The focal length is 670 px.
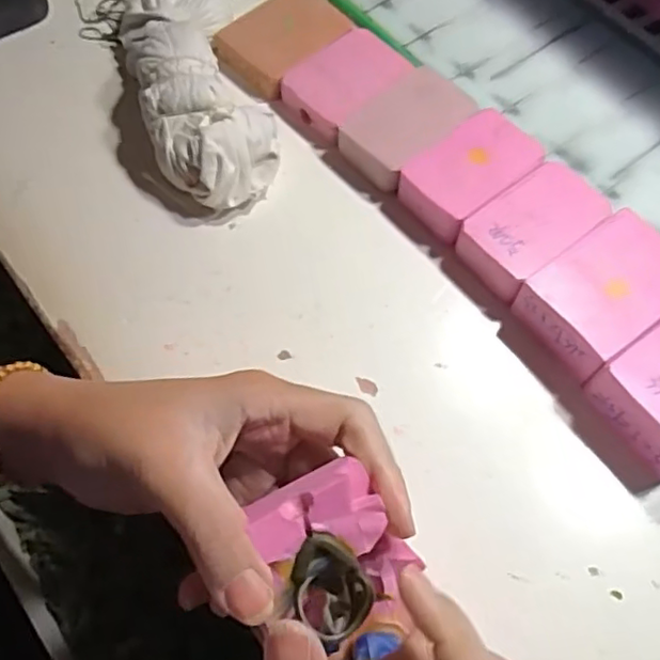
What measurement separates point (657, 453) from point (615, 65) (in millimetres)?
246

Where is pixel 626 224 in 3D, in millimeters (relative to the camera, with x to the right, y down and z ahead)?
(145, -52, 327)

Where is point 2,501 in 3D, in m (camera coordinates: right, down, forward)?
(-0.191, 0.100, 0.389)

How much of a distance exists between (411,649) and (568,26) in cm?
38.1

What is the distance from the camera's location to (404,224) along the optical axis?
1.215 feet

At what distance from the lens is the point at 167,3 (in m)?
0.389

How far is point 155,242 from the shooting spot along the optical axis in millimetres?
363

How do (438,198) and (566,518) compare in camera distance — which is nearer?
(566,518)

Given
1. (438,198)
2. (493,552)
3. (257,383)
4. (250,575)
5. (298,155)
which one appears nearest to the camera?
(250,575)

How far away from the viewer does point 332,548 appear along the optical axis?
0.222 m

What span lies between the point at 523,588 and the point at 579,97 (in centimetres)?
28.0

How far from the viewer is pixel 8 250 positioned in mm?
357

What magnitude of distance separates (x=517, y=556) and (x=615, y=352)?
0.102 m

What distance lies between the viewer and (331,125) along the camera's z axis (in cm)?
37.6

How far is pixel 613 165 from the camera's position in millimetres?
376

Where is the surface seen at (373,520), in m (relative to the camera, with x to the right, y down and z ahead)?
(0.015, 0.065, 0.228)

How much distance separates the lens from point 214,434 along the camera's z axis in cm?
24.2

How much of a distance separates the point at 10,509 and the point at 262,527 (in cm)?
24.1

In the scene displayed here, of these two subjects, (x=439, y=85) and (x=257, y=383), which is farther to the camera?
(x=439, y=85)

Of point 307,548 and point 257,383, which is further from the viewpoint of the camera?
point 257,383

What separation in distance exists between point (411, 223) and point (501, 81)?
0.371ft

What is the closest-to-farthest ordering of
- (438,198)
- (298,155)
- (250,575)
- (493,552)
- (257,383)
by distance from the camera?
(250,575) < (257,383) < (493,552) < (438,198) < (298,155)

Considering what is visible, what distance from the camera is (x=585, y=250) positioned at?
32.4 cm
